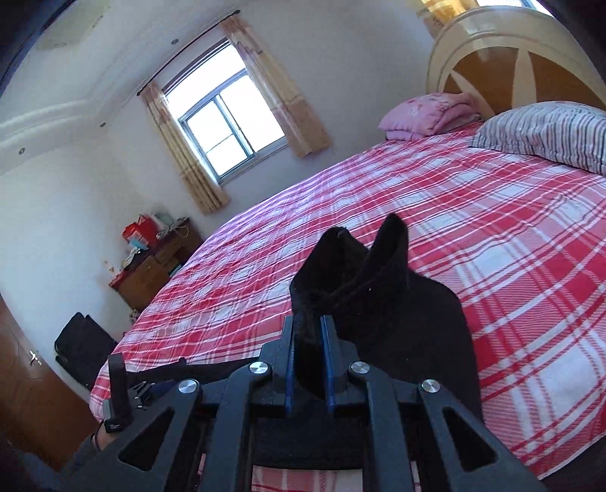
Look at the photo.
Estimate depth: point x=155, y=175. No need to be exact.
around 240 centimeters
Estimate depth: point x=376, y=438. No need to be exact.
around 5 centimeters
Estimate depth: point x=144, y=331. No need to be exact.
around 65 centimeters
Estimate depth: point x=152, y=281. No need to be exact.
around 186 centimeters
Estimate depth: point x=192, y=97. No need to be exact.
around 195 centimeters
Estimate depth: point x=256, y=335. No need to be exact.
around 36 centimeters
